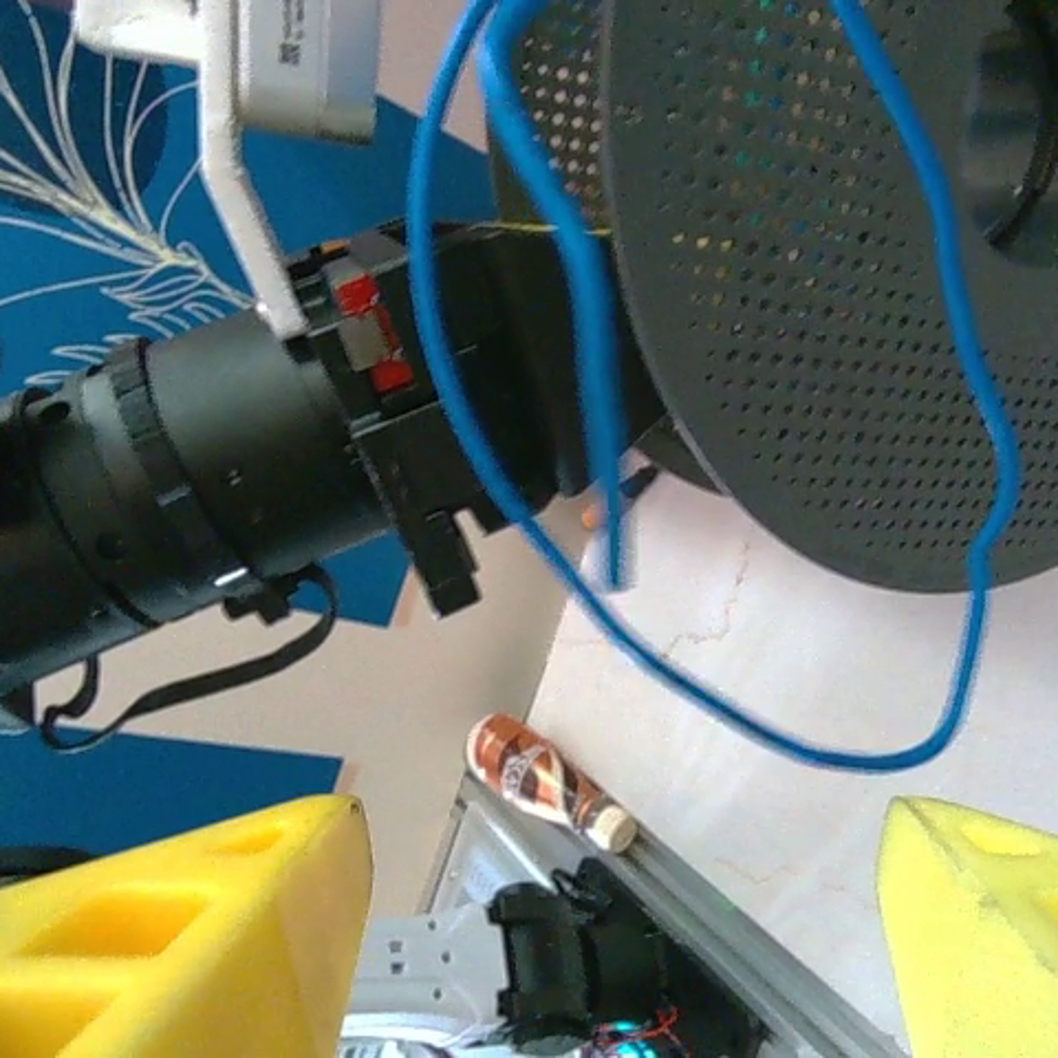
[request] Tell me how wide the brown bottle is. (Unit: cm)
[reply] 4.4
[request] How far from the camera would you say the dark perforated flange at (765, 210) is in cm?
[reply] 14.8
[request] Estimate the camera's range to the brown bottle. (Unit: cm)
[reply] 69.9
